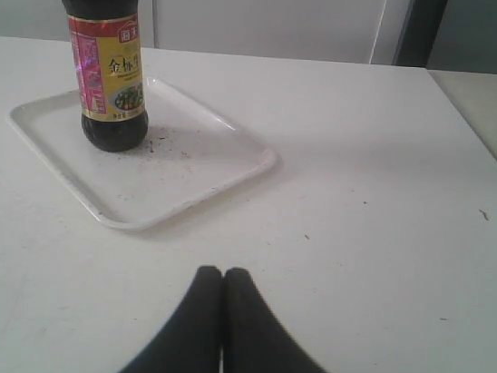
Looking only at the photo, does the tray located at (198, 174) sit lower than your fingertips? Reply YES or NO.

NO.

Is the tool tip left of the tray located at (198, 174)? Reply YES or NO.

NO.

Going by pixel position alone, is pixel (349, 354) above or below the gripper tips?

In the camera image, pixel (349, 354) is below the gripper tips.

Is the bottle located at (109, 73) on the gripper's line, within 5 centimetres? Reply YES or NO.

NO.

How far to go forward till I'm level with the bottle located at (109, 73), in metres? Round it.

Looks like 0.31 metres.

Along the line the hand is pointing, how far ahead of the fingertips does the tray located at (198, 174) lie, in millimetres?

Still 304 millimetres.

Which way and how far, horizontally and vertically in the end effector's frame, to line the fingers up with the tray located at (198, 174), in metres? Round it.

Move the gripper 0.02 metres to the left and 0.07 metres down.

